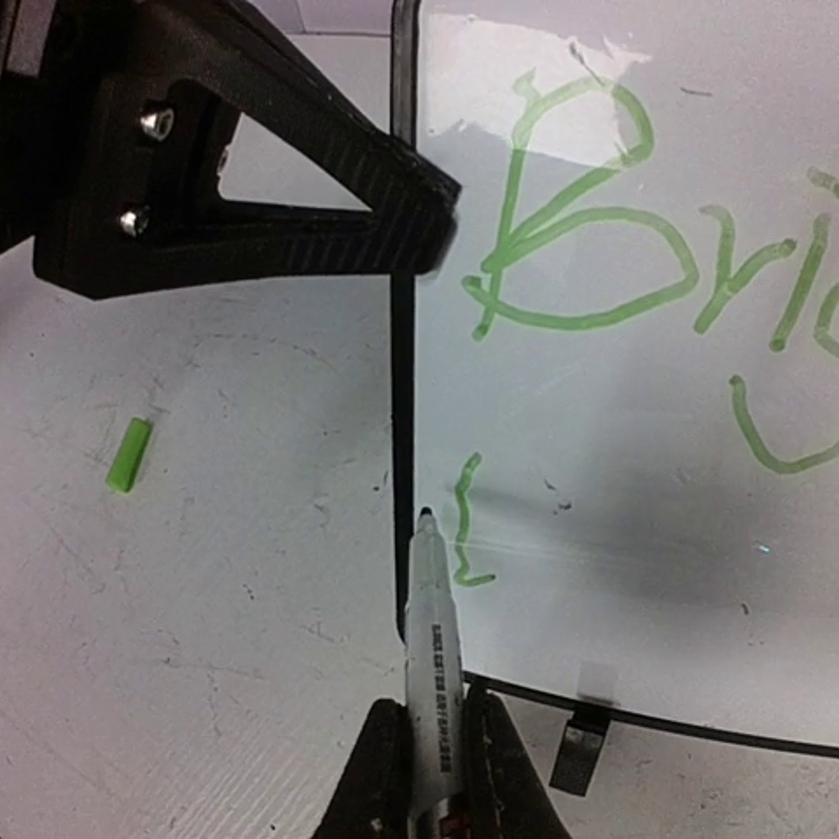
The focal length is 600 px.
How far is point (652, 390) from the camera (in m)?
0.128
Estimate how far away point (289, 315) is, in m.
0.341
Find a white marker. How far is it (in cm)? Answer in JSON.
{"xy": [430, 638], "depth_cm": 10.2}
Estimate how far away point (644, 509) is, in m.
0.144
